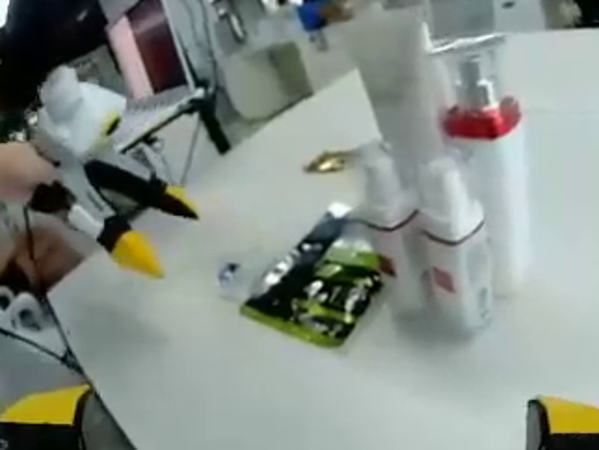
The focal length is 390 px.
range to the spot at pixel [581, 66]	53 cm
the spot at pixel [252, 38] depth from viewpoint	359 cm
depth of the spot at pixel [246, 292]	35 cm
